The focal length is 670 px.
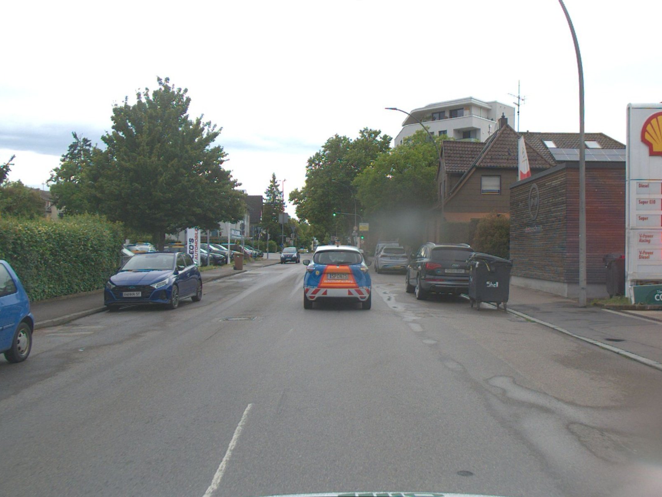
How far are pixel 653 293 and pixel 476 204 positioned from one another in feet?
83.7

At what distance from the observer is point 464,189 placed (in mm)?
42239

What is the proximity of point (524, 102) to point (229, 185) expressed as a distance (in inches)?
890

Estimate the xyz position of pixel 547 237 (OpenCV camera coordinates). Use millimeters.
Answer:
(7218, -340, 22045)

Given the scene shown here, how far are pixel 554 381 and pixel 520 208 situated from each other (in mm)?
18105

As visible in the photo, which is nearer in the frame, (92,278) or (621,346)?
(621,346)

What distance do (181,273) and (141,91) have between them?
16.4 metres

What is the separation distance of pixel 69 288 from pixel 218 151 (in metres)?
13.1

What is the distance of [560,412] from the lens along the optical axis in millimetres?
6404

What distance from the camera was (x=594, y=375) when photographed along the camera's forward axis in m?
8.54

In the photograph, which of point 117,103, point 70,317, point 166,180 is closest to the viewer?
point 70,317

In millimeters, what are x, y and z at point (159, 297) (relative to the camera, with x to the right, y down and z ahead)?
(-4341, 1174, 17109)

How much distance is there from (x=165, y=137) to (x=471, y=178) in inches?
777

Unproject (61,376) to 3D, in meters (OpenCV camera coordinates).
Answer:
(-3.38, 1.53, 8.52)

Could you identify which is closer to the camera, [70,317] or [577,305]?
[70,317]

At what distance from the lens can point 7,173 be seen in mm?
18897

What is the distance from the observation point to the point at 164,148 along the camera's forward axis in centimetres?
3186

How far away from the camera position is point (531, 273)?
23.8 metres

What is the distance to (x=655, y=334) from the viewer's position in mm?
12403

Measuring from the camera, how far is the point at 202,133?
3117 cm

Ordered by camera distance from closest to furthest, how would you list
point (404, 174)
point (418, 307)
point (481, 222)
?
point (418, 307) → point (481, 222) → point (404, 174)

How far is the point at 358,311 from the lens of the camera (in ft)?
53.5

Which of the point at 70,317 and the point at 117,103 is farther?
the point at 117,103
